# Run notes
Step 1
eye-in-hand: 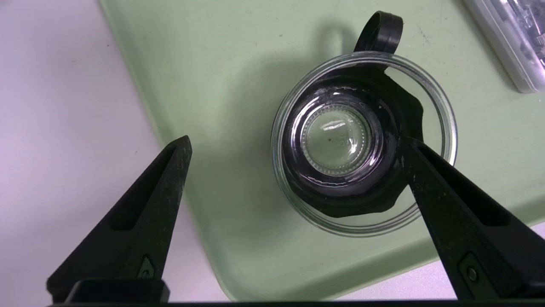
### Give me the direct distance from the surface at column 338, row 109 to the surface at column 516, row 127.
112 mm.

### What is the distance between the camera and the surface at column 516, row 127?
163 mm.

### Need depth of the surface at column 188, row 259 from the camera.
169 mm.

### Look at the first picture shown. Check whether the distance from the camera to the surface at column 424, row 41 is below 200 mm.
Yes.

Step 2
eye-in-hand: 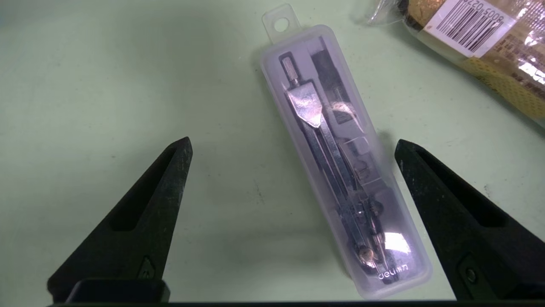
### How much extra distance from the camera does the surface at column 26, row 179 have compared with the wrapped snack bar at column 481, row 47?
43 mm.

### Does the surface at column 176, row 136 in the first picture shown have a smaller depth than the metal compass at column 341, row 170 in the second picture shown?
No.

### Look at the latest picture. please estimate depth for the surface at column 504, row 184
133 mm.

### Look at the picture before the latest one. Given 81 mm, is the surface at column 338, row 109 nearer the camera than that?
No.

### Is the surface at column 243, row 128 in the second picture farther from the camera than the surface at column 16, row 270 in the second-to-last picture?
No.

